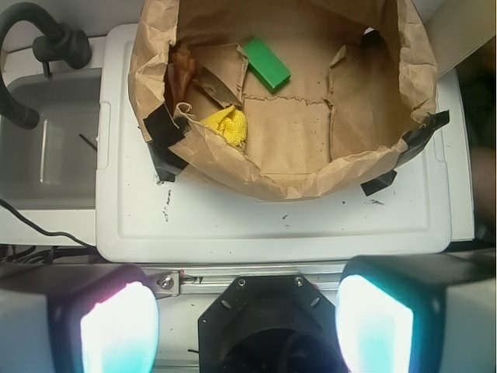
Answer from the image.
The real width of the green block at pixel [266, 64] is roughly 3 centimeters.
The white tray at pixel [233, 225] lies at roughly 29 centimeters from the camera.
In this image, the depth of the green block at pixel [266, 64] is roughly 30 centimeters.
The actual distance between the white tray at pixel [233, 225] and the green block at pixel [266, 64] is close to 19 centimeters.
